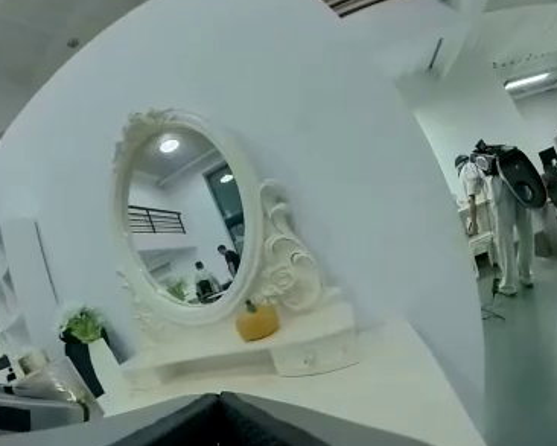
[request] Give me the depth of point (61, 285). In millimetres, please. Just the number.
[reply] 944
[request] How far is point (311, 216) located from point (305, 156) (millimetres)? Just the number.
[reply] 151
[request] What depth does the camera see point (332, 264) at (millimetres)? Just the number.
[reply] 557
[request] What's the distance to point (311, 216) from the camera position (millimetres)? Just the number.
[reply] 578
